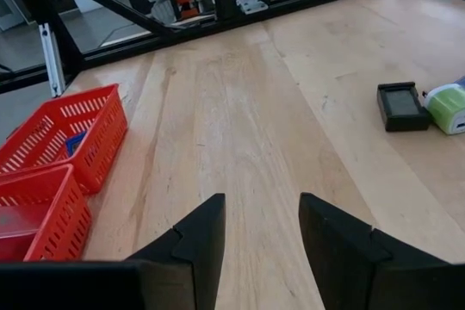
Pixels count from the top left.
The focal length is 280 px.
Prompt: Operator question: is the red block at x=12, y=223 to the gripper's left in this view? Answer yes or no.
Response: Yes

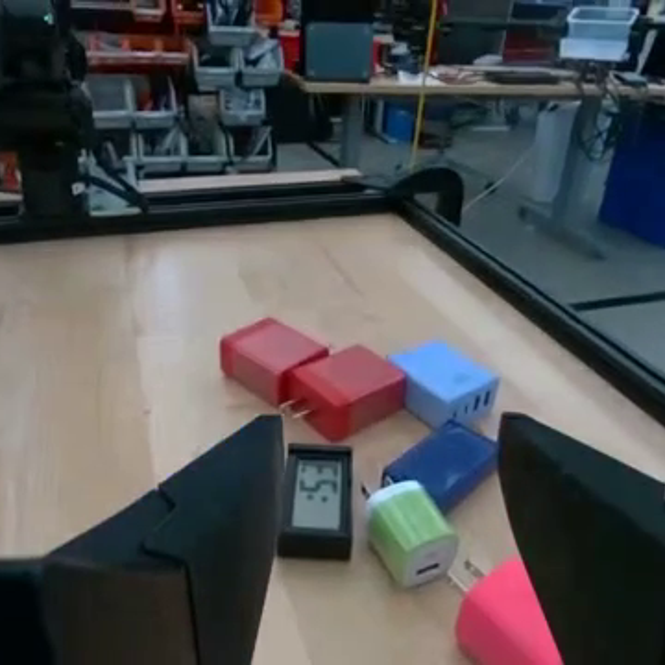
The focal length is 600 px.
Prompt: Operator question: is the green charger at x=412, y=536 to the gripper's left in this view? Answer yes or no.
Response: No

